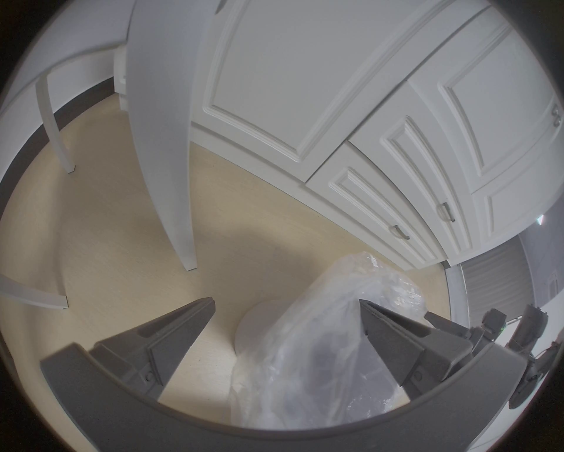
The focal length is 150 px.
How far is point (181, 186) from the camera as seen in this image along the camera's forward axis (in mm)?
81

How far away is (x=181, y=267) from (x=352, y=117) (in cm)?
48.1

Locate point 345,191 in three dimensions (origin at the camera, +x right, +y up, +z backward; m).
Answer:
(0.190, 0.103, -0.429)

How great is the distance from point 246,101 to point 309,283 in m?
0.496

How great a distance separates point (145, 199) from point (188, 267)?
212mm

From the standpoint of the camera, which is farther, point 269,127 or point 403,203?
point 403,203

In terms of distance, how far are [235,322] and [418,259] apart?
827 millimetres

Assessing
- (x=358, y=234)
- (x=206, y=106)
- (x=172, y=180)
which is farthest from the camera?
(x=358, y=234)

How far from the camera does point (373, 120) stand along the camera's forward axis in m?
0.246

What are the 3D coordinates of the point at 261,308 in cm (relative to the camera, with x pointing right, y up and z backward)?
(-4.4, -18.0, -31.0)

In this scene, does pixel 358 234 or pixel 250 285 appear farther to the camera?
pixel 358 234

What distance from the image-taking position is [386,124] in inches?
9.48

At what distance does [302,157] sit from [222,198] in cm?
24.2

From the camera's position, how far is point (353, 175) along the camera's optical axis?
37.6 centimetres

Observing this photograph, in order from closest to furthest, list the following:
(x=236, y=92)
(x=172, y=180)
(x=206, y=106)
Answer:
(x=172, y=180), (x=236, y=92), (x=206, y=106)

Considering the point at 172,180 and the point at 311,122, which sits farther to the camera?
the point at 311,122

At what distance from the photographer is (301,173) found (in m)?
0.420

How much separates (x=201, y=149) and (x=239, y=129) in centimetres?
17.1

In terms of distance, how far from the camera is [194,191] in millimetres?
366

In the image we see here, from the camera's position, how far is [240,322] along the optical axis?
0.284 m

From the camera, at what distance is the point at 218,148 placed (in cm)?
42.5

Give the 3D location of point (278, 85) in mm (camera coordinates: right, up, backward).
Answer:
(-8, 294, -247)

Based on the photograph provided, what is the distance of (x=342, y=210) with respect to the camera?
488 mm
